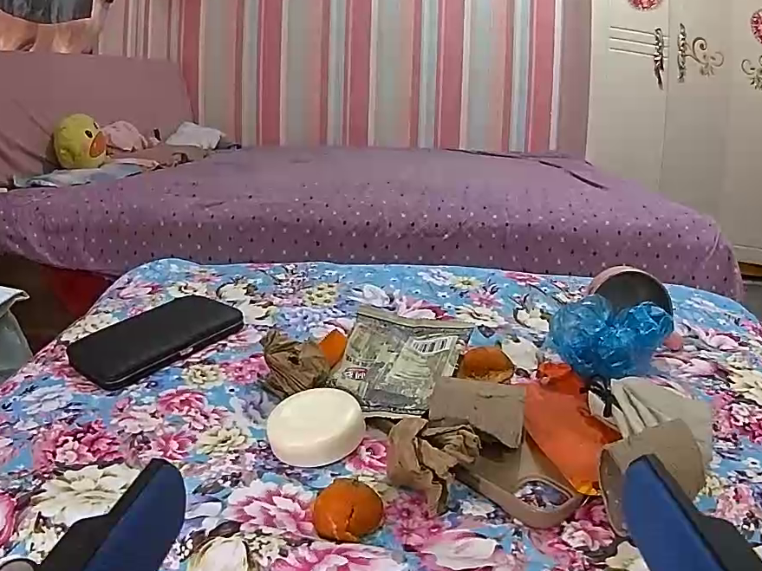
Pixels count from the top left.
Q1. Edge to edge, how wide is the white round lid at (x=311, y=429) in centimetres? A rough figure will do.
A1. 6 centimetres.

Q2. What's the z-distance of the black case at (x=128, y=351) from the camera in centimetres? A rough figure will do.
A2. 39 centimetres.

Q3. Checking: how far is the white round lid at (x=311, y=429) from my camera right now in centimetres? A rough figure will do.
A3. 31 centimetres.

